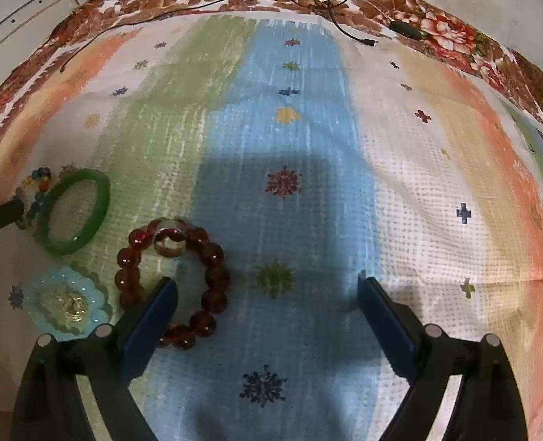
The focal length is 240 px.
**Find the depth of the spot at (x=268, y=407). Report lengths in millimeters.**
93 mm.

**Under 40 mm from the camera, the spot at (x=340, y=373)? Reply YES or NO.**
NO.

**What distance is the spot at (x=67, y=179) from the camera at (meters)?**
0.147 m.

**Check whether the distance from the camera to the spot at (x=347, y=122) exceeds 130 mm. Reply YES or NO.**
YES.

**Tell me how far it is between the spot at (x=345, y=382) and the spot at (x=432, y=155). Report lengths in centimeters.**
18.4 cm.

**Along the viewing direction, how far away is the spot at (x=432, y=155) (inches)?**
6.6 in.

